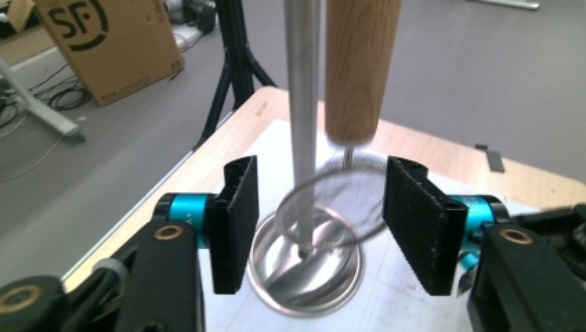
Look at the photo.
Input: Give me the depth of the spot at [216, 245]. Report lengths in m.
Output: Approx. 0.076 meters.
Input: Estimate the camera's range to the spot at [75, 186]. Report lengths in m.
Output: Approx. 1.243 meters.
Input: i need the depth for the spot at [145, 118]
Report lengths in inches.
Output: Approx. 59.6 inches.
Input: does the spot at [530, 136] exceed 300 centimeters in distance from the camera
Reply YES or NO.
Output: NO.
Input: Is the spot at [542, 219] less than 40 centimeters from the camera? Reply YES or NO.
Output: YES.
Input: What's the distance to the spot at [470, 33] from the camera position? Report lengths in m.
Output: Approx. 2.003 meters.
